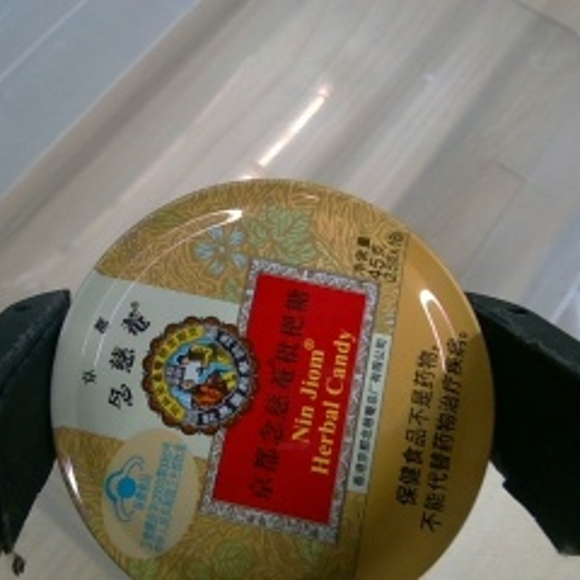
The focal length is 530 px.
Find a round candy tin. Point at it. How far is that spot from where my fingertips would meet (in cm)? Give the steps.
Where the fingertips would meet: pixel (260, 325), depth: about 11.4 cm
Round candy tin: pixel (274, 397), depth: about 7.6 cm
Forward = object depth - fingertip depth = 7.6 - 11.4 = -3.8 cm
Right of the fingertips: about -0.1 cm
Down from the fingertips: about 0.8 cm
Straight-line distance = sqrt(forward^2 + right^2 + down^2) = sqrt((-3.8)^2 + (-0.1)^2 + 0.8^2) = 3.9 cm
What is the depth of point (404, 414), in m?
0.075
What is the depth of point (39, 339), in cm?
8.0
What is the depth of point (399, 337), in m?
0.076
